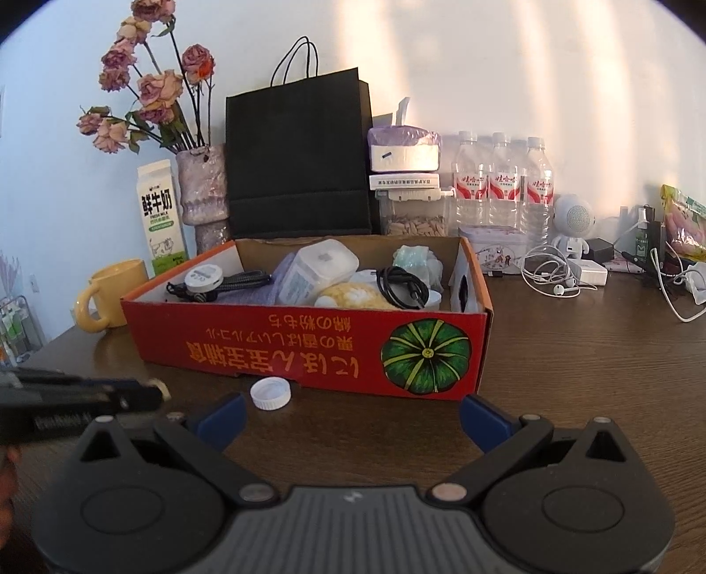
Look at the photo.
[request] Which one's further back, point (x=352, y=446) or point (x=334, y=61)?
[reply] Point (x=334, y=61).
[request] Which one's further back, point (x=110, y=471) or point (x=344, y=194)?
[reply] Point (x=344, y=194).
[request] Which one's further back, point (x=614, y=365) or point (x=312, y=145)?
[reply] Point (x=312, y=145).
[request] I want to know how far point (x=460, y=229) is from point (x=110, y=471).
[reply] 51.8 cm.
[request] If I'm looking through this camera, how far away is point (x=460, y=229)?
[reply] 48.7 cm.
